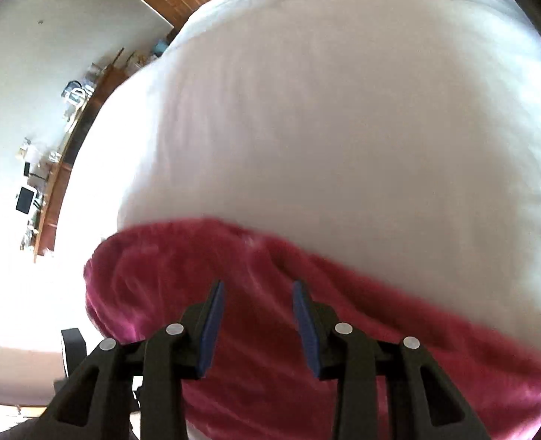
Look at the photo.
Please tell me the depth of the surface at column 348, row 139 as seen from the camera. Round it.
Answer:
I'd estimate 19 centimeters.
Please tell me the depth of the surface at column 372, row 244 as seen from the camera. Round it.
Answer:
I'd estimate 17 centimeters.
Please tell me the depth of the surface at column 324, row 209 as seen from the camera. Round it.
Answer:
I'd estimate 19 centimeters.
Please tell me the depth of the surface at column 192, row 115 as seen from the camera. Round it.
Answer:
I'd estimate 31 centimeters.
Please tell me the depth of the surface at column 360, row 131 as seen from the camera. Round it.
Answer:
I'd estimate 19 centimeters.
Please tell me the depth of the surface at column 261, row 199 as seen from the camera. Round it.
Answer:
I'd estimate 23 centimeters.
